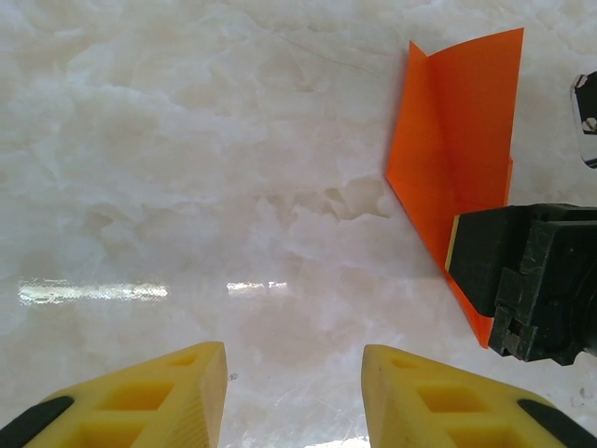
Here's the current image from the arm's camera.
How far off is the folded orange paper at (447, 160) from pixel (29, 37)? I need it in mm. roughly 261 millimeters
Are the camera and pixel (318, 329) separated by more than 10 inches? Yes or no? no
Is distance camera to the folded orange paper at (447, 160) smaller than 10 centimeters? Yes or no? no
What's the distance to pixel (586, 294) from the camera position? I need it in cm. roughly 13.6 centimeters
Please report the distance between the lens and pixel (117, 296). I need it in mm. roughly 191 millimeters
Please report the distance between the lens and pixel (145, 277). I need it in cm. roughly 19.5 centimeters
